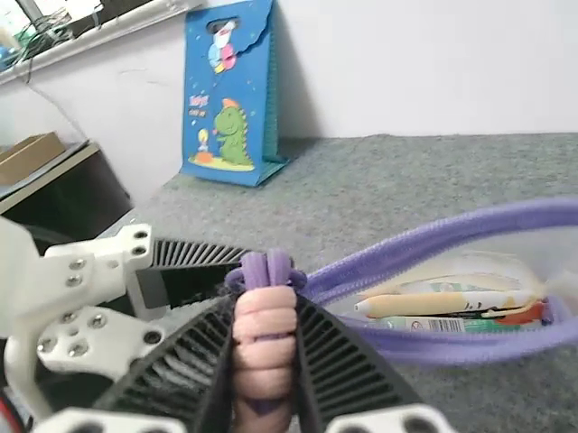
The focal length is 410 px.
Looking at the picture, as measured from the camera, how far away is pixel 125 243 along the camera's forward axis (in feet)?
0.550

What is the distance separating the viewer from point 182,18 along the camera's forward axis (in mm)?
666

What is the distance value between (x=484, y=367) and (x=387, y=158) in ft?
1.040

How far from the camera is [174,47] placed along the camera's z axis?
0.723 m

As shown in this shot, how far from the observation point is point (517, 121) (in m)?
0.472

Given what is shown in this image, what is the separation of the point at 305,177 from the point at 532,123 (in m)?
0.283

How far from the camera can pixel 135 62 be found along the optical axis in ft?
2.677

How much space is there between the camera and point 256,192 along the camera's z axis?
590 millimetres

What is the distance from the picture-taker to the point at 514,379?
26.4 centimetres

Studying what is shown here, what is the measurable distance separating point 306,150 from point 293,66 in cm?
12.5

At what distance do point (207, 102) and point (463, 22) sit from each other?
15.05 inches

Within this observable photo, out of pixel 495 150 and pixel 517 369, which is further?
pixel 495 150

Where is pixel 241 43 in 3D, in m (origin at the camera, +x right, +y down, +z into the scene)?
(-0.081, -0.248, 0.584)

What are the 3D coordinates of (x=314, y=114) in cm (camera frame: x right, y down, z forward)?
(2.6, -16.2, 63.9)

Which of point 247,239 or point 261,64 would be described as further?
point 261,64

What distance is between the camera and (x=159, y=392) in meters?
0.080

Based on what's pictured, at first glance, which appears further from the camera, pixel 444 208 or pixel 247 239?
pixel 247 239

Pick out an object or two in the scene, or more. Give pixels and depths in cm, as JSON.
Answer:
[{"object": "gift bag", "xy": [231, 95], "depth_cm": 60.9}]
